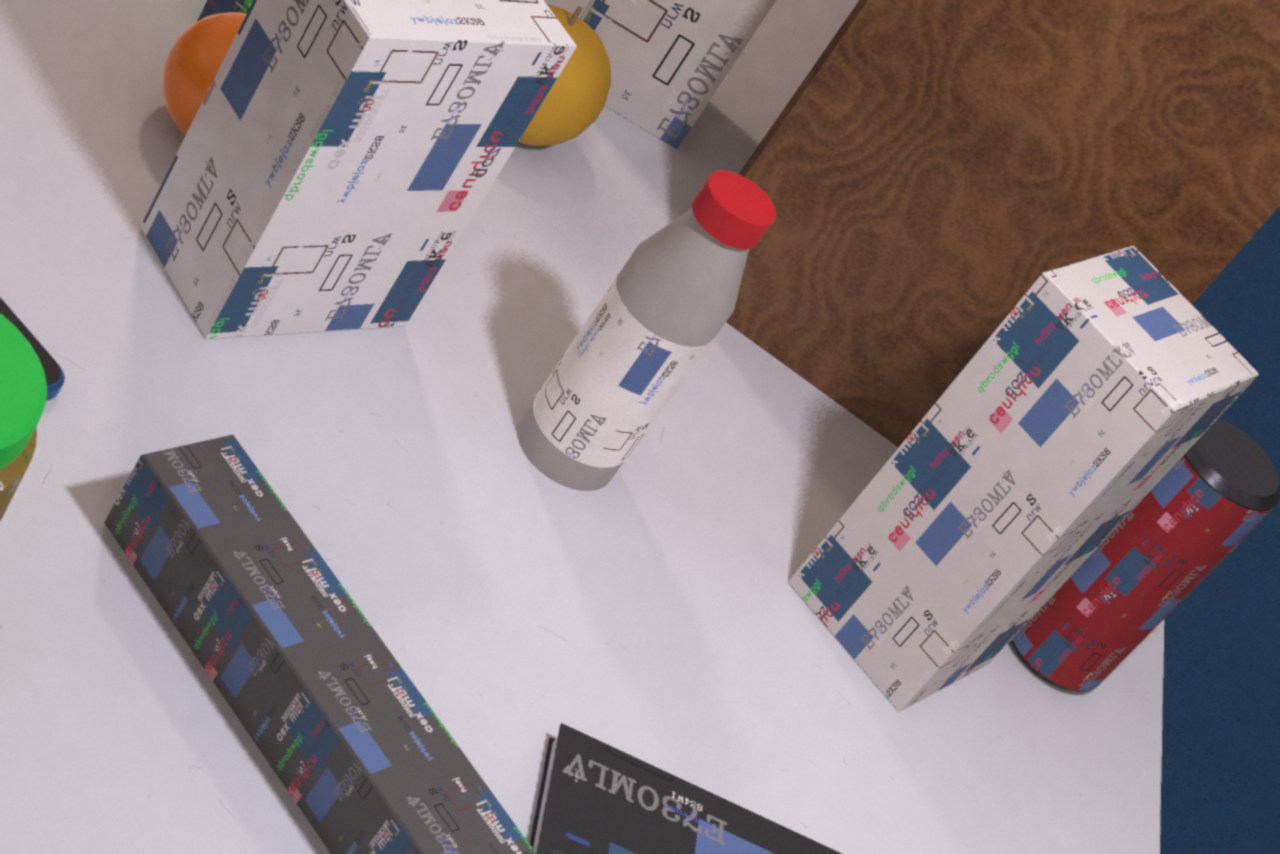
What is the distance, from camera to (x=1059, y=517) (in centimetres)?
90.6

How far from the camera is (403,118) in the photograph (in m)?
0.875

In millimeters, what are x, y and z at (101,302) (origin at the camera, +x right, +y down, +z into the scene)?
(-208, -48, 904)

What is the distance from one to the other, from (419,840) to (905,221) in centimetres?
42.7

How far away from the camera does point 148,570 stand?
812mm

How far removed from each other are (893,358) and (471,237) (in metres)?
0.204

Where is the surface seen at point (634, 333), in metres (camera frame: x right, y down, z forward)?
(-0.002, -0.037, 0.918)

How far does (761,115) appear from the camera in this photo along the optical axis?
50.04 inches

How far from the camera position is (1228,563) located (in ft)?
9.247

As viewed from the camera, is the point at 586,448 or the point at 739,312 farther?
the point at 739,312

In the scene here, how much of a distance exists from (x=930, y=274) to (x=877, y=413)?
0.079m

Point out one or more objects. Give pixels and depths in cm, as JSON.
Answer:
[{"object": "can", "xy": [1151, 560], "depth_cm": 98.9}]

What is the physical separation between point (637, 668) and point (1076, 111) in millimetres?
310

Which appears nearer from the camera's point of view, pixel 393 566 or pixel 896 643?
pixel 393 566

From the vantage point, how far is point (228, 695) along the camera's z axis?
2.606ft

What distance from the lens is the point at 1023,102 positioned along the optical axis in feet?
3.313

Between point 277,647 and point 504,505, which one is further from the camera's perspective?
point 504,505

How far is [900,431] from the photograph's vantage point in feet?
3.634
